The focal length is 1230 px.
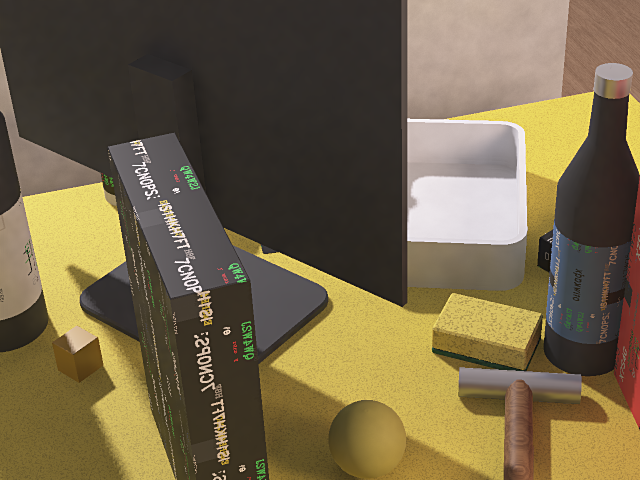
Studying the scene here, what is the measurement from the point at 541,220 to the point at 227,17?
1.619ft

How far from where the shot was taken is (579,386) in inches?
43.62

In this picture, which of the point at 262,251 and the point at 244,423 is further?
the point at 262,251

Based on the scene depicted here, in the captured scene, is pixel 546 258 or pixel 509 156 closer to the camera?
pixel 546 258

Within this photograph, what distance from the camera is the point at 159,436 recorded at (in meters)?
1.113

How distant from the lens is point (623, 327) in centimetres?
111.0

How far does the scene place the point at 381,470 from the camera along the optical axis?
40.59 inches

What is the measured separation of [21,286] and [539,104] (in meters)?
0.717

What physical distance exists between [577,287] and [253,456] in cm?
35.3

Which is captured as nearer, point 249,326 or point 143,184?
point 249,326

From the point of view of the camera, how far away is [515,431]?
1.064 m

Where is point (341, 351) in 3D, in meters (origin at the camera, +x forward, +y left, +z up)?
(1.197, -0.021, -0.109)

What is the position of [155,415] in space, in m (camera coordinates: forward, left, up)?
(1.109, 0.148, -0.158)

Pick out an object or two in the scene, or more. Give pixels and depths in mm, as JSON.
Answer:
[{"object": "bin", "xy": [466, 203], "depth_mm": 1389}, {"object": "monitor", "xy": [245, 124], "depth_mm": 1079}]

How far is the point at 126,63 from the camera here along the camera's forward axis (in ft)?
3.755

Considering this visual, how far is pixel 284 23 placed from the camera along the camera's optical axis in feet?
3.235

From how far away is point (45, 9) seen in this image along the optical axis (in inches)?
46.61

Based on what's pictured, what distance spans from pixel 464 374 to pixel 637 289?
17.5cm
